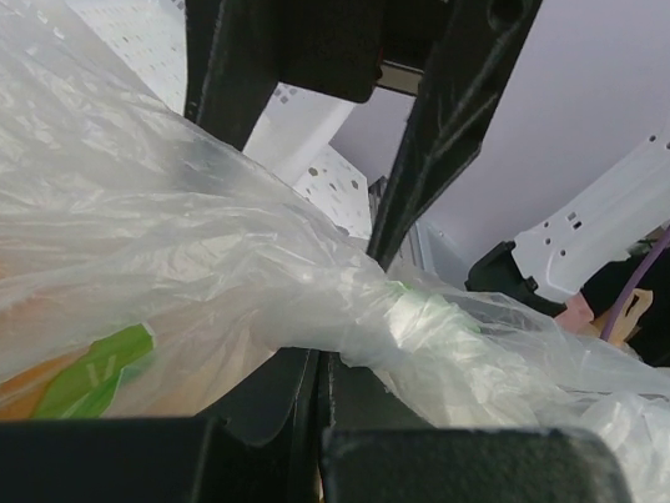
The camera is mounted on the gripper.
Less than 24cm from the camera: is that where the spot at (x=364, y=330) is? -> Yes
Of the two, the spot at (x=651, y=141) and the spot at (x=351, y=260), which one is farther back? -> The spot at (x=651, y=141)
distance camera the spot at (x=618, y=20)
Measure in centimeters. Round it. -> 58cm
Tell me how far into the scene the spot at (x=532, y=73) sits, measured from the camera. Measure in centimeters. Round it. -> 63cm
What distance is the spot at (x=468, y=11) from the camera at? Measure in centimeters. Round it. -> 12cm
